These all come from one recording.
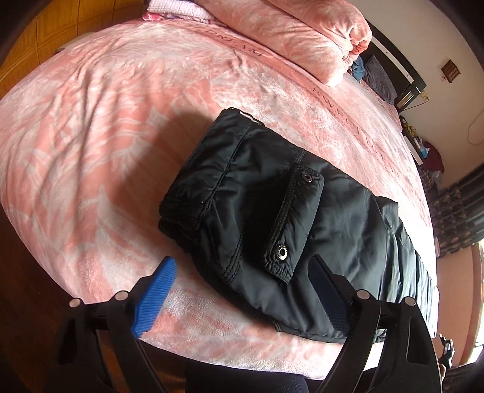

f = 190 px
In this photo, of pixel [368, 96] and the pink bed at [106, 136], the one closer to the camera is the pink bed at [106, 136].
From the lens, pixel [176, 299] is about 14 cm away.
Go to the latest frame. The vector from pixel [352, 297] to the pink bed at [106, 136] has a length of 26 cm.
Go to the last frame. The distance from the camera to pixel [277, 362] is 13 cm.
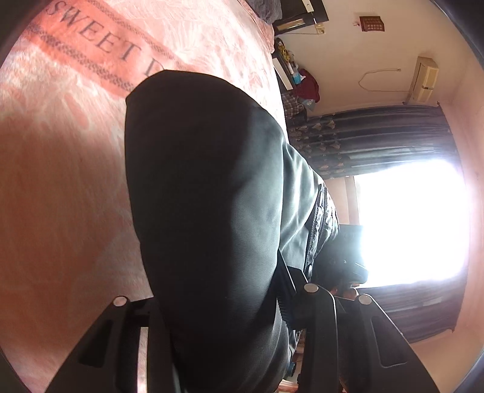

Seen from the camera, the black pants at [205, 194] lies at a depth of 7 cm.
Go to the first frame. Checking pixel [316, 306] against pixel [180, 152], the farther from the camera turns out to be pixel [180, 152].
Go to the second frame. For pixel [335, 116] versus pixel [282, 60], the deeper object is pixel [335, 116].
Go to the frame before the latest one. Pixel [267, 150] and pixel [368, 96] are 120 cm apart.
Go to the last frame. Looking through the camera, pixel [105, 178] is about 13 cm away.
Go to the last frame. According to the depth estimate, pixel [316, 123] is 229 cm from the camera.
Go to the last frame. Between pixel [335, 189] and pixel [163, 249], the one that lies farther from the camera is pixel [335, 189].
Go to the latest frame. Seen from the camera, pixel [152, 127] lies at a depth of 7 cm.
